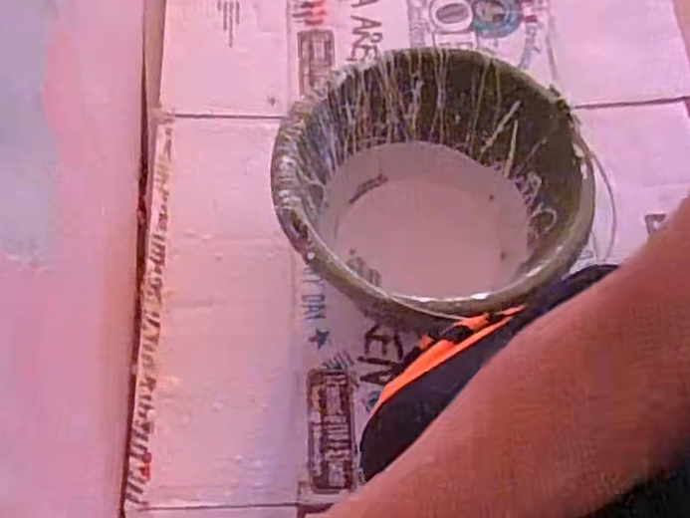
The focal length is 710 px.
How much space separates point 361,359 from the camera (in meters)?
0.629

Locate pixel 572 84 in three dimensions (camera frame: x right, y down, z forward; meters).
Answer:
(0.245, -0.189, 0.768)

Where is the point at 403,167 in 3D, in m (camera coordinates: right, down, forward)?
(0.056, -0.087, 0.678)

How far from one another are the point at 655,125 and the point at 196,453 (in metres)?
0.563

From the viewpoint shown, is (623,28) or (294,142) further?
(623,28)

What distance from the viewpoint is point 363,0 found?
810 mm

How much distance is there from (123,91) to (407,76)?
0.952ft

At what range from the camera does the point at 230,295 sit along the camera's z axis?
0.653 m

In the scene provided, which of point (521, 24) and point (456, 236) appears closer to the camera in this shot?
point (456, 236)

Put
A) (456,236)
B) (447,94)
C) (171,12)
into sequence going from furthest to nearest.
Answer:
(171,12)
(456,236)
(447,94)

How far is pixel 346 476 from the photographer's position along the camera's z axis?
585mm

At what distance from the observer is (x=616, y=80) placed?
0.768 m

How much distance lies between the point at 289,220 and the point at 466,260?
0.227m

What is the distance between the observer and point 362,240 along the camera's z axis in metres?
0.690

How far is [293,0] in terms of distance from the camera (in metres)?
0.806

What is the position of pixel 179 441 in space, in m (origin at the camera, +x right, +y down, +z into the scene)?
(-0.137, 0.151, 0.590)

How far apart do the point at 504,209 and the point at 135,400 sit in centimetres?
37.2

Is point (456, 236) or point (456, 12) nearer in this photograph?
point (456, 236)

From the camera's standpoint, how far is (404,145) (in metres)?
0.671

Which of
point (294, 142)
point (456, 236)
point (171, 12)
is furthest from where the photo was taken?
point (171, 12)

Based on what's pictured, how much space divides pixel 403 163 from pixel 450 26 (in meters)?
0.220

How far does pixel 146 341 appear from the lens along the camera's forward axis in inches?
24.85

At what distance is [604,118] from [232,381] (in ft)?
1.550
